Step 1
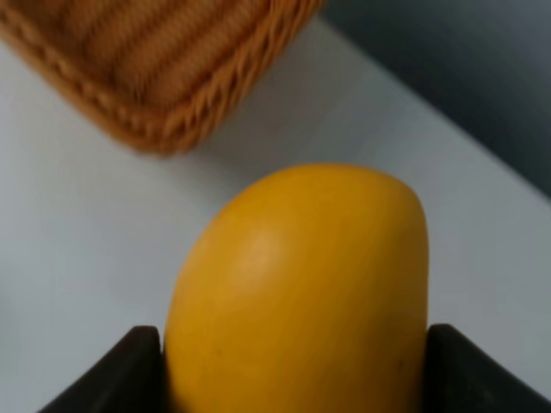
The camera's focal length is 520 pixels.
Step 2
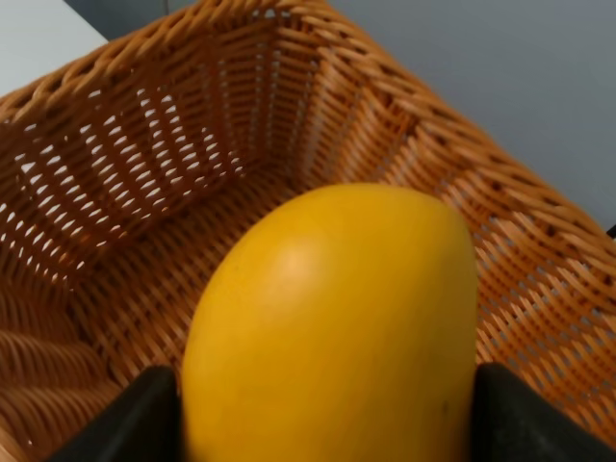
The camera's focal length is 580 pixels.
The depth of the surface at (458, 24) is 47 centimetres.
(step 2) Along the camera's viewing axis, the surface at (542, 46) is 43 centimetres out.
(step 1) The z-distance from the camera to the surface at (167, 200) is 35 centimetres.
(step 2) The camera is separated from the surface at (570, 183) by 48 centimetres.
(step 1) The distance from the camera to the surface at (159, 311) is 34 centimetres.
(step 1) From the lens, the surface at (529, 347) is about 37 centimetres away.
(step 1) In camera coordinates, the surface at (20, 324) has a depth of 33 centimetres.
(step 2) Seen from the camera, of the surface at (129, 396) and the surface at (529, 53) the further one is the surface at (529, 53).
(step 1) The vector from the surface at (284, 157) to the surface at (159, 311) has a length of 13 centimetres.
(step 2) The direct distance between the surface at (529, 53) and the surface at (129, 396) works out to 42 centimetres.
